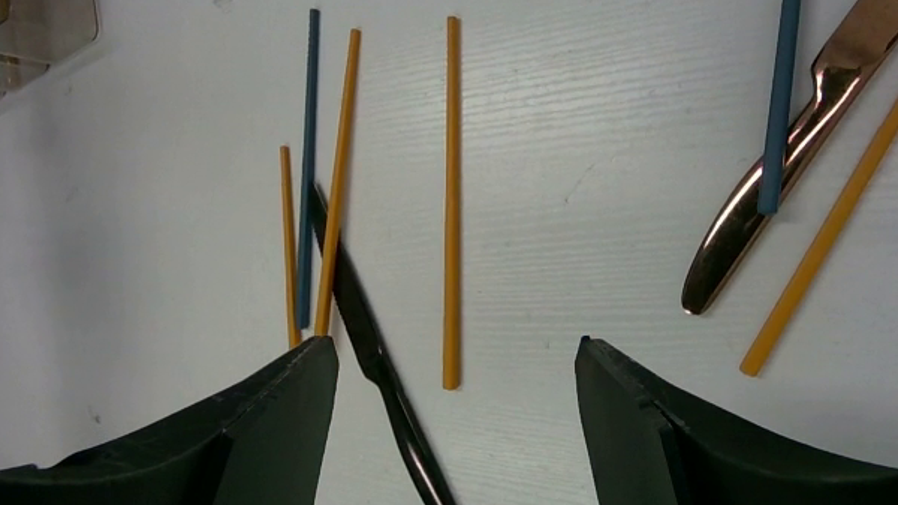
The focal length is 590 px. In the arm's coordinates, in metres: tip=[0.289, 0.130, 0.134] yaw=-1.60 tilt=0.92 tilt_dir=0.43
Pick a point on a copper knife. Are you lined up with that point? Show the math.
Copper knife: pixel (795, 165)
Spot straight below the gripper: (607, 297)
Offset right in the picture ~ 0.072 m
Offset up in the picture ~ 0.054 m
Picture right, in the arm's axes = (cos(yaw), sin(yaw)) = (cos(-1.60), sin(-1.60)) = (-0.029, -1.000)
Picture up, in the arm's axes = (-sin(yaw), cos(yaw)) = (1.000, -0.029)
Move = offset right * picture right + offset up * picture up = 0.072 * (-0.029, -1.000) + 0.054 * (1.000, -0.029) = (0.052, -0.074) m
Goal = tip + move = (0.289, 0.130) + (0.052, -0.074) = (0.341, 0.056) m
Length of the move = sqrt(0.052**2 + (-0.074)**2) = 0.090 m
Lined up (within 0.02 m)? 0.090 >= 0.02, so no
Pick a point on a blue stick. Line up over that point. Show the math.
Blue stick: pixel (785, 60)
Spot straight below the gripper: (607, 297)
Offset right in the picture ~ 0.068 m
Offset up in the picture ~ 0.092 m
Picture right, in the arm's axes = (cos(yaw), sin(yaw)) = (cos(-1.60), sin(-1.60)) = (-0.029, -1.000)
Picture up, in the arm's axes = (-sin(yaw), cos(yaw)) = (1.000, -0.029)
Move = offset right * picture right + offset up * picture up = 0.068 * (-0.029, -1.000) + 0.092 * (1.000, -0.029) = (0.090, -0.071) m
Goal = tip + move = (0.289, 0.130) + (0.090, -0.071) = (0.379, 0.059) m
Length of the move = sqrt(0.090**2 + (-0.071)**2) = 0.115 m
Lined up to begin with (within 0.02 m)? 0.115 >= 0.02, so no
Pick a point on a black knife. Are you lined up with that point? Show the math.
Black knife: pixel (383, 375)
Spot straight below the gripper: (607, 297)
Offset right in the picture ~ -0.123 m
Offset up in the picture ~ -0.049 m
Picture right, in the arm's axes = (cos(yaw), sin(yaw)) = (cos(-1.60), sin(-1.60)) = (-0.029, -1.000)
Picture up, in the arm's axes = (-sin(yaw), cos(yaw)) = (1.000, -0.029)
Move = offset right * picture right + offset up * picture up = -0.123 * (-0.029, -1.000) + (-0.049) * (1.000, -0.029) = (-0.045, 0.124) m
Goal = tip + move = (0.289, 0.130) + (-0.045, 0.124) = (0.244, 0.254) m
Length of the move = sqrt((-0.045)**2 + 0.124**2) = 0.132 m
Lined up (within 0.02 m)? 0.132 >= 0.02, so no
